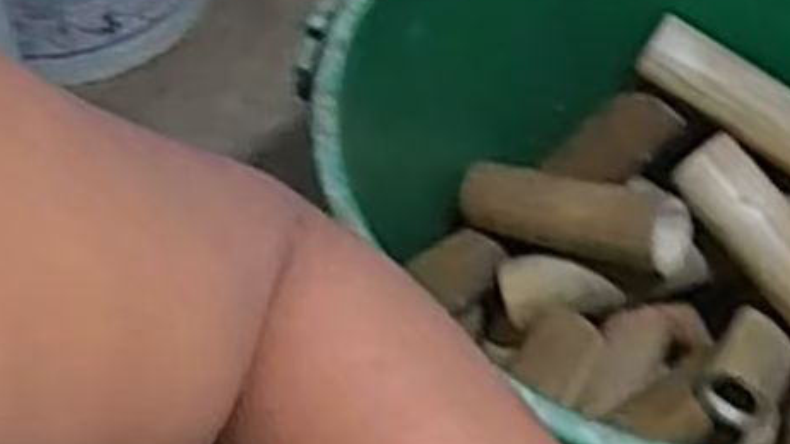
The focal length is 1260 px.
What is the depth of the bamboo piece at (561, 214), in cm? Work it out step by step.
Opposite edges: (460, 187), (693, 241)
Physical size ≈ 18.4 cm
Apparent size = √((693 − 460)² + (241 − 187)²) = 239 px
Distance = focal length × physical size / apparent size = 1260 × 18.4 / 239 = 97.0 cm
